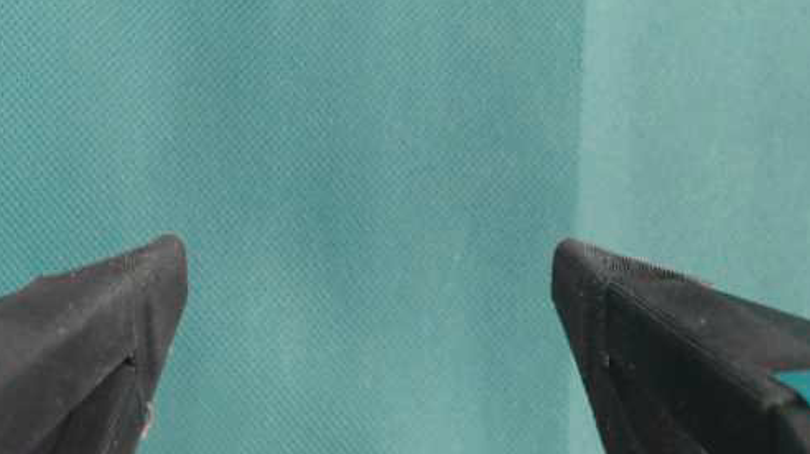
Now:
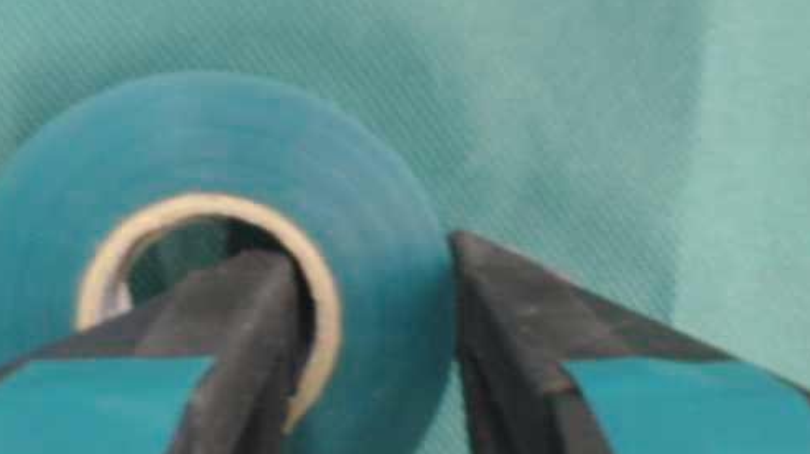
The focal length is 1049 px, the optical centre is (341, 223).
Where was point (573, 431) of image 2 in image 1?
on the gripper
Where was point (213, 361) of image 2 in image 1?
on the gripper
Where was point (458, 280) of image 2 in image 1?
on the gripper
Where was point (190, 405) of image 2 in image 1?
on the gripper
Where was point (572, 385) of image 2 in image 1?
on the gripper
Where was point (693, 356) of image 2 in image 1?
on the gripper
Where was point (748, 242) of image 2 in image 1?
out of view
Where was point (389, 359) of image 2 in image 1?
out of view
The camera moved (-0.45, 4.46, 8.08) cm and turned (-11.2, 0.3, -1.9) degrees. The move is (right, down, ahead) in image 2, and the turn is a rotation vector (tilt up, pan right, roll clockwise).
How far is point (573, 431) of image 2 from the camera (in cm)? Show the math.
Same point in image 1: it moves with the camera, so can't triangulate
Depth ≈ 8.7 cm
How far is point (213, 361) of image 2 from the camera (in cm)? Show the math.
Same point in image 1: it moves with the camera, so can't triangulate
Depth ≈ 9.7 cm
